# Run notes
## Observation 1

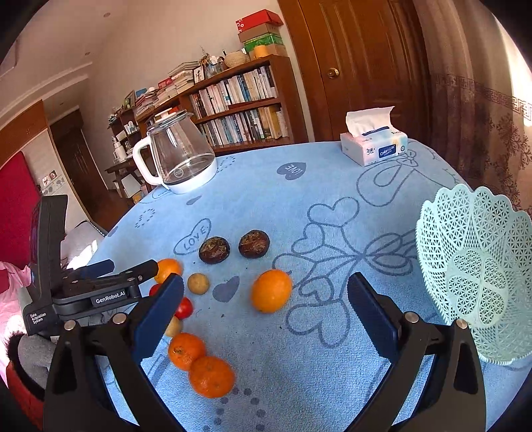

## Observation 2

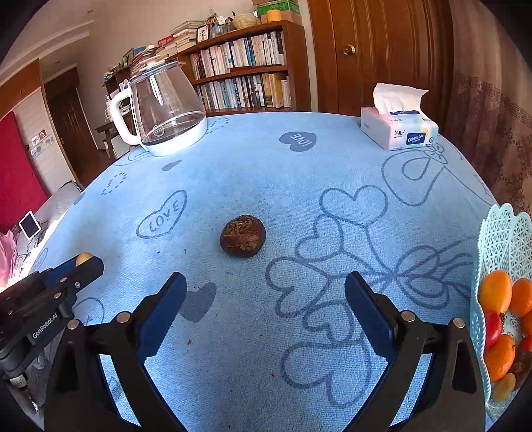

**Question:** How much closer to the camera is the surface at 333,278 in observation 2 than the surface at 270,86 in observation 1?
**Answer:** 881 millimetres.

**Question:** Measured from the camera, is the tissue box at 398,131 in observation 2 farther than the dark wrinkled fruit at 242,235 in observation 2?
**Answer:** Yep.

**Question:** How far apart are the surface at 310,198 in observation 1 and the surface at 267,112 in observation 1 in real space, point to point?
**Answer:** About 1012 millimetres.

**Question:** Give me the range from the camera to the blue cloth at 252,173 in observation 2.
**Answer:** About 262 millimetres.

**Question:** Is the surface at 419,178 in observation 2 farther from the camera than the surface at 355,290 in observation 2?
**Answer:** Yep.

